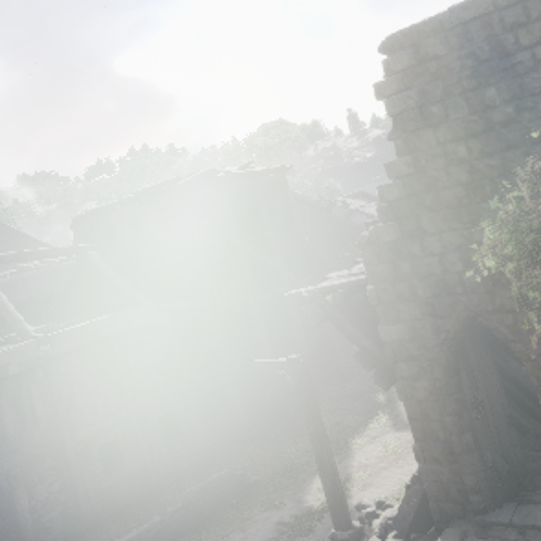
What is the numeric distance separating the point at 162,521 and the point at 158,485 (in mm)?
3771

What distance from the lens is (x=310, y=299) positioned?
14.7 metres

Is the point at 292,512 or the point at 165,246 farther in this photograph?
the point at 165,246

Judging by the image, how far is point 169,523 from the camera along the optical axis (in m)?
17.5

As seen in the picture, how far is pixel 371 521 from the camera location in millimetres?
16111

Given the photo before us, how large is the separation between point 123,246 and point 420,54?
758 inches

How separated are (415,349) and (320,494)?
23.2ft

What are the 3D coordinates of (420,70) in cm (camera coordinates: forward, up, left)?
(1146, 400, -297)

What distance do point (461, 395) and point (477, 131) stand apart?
17.7ft

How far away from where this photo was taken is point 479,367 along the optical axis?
534 inches

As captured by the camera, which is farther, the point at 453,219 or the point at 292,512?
the point at 292,512

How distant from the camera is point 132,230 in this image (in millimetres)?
26827

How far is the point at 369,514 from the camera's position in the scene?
16281 millimetres

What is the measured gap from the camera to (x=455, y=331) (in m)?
12.5

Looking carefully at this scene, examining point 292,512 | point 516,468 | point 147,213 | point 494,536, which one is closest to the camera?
point 494,536

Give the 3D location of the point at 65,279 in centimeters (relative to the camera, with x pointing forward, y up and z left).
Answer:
(3943, -49, 1399)

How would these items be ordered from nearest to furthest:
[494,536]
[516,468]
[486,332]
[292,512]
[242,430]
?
[494,536]
[516,468]
[486,332]
[292,512]
[242,430]

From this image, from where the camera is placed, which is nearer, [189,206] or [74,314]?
[189,206]

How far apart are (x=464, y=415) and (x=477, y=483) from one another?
1.30 metres

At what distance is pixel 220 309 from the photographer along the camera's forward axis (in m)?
24.8

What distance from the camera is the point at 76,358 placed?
19.6 metres

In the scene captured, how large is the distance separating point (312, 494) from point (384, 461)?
9.01 ft

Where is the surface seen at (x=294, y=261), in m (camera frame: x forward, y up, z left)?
(31.95, 0.69, -1.16)
